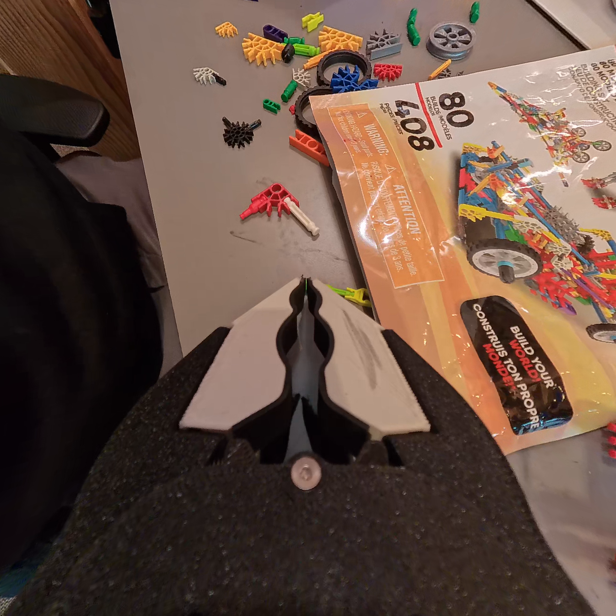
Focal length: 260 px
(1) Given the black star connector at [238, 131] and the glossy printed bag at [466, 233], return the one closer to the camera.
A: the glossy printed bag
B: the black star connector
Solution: A
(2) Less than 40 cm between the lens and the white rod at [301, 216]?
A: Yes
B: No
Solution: A
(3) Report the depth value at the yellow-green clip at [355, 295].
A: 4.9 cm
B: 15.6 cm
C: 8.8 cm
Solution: B
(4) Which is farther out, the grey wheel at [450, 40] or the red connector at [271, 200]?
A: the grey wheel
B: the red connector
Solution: A
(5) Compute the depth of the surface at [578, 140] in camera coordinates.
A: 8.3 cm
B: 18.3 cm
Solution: B
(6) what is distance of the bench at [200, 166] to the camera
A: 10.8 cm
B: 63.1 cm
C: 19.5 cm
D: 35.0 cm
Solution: C
